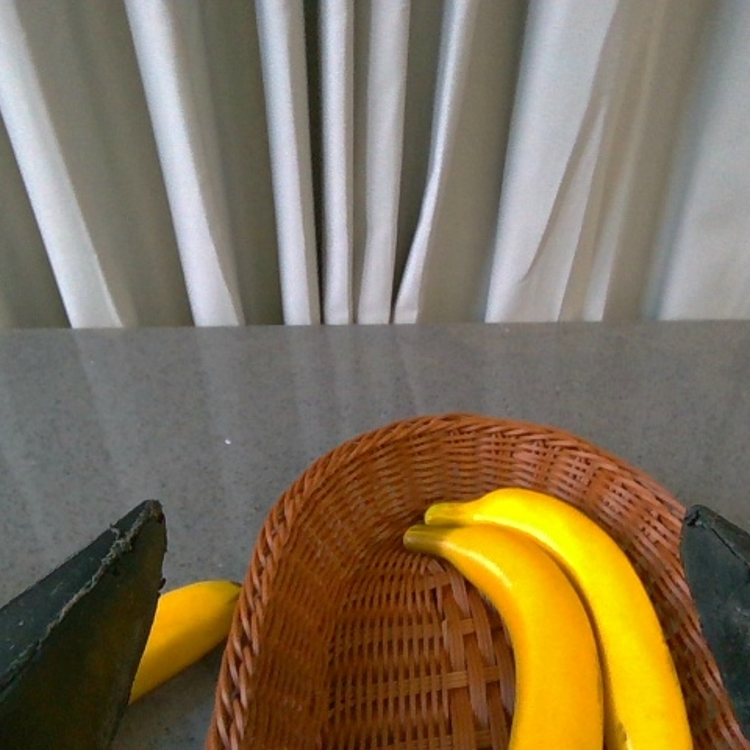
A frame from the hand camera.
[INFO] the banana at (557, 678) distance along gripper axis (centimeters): 9
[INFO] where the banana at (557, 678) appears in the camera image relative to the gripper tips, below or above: below
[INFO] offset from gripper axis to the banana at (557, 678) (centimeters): right 7 / down 18
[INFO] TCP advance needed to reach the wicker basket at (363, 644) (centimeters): 14
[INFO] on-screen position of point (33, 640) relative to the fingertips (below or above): below
